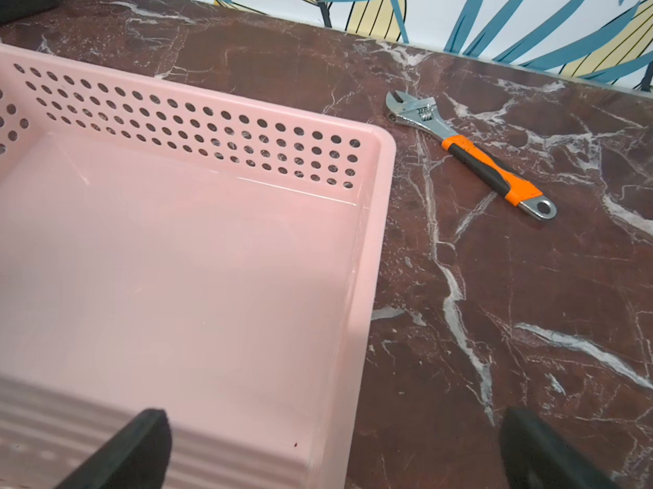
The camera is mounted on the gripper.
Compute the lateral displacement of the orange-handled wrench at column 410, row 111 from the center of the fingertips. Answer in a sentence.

The off-center distance of the orange-handled wrench at column 410, row 111 from the gripper centerline is 7.9 cm right.

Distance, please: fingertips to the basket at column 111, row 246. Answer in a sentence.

The basket at column 111, row 246 lies roughly 26.6 cm from the fingertips.

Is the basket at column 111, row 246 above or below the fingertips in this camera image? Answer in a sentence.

The basket at column 111, row 246 appears above the fingertips in the camera image.

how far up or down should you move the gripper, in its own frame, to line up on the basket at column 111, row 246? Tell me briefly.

It's 5.4 cm down in the gripper's frame.

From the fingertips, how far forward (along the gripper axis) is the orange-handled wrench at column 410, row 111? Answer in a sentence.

The orange-handled wrench at column 410, row 111 lies ahead of the gripper tips, along the gripper axis, by 32.7 cm.

